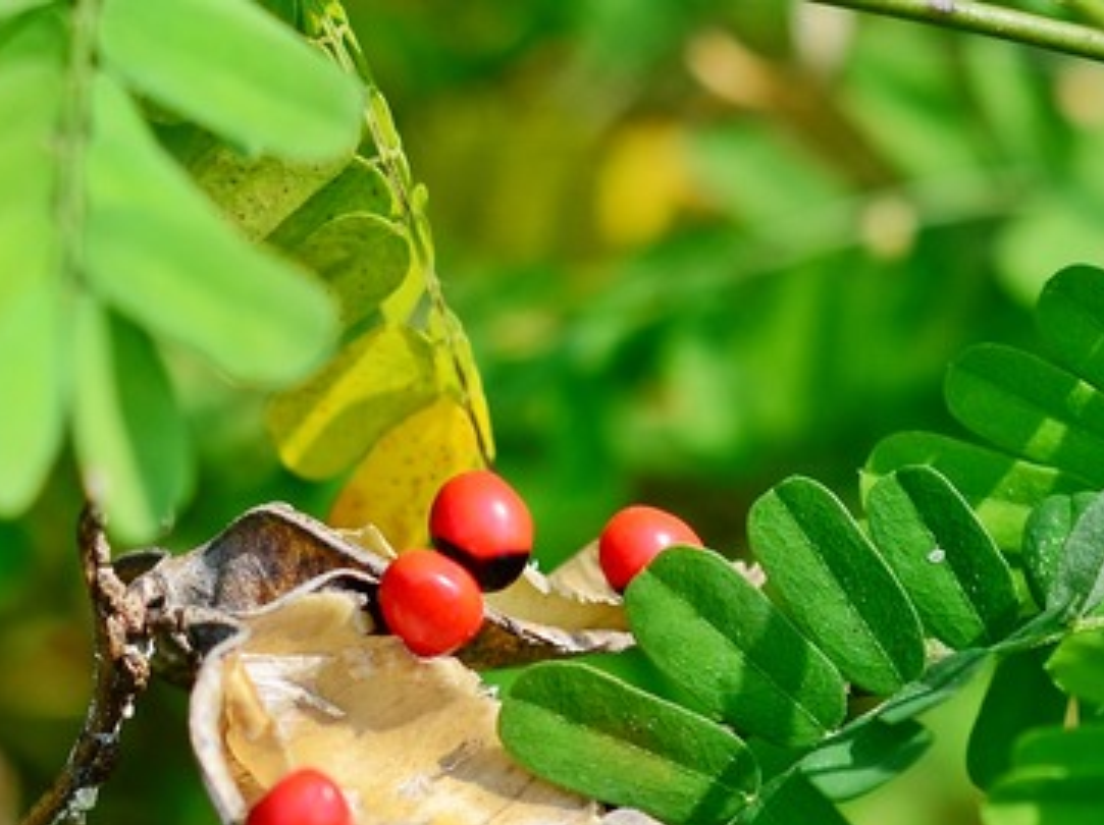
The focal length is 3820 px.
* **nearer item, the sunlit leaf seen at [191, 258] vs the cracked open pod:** The sunlit leaf.
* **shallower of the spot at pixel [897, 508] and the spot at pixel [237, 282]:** The spot at pixel [237, 282].
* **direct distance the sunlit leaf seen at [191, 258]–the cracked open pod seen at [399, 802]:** 0.04 m.
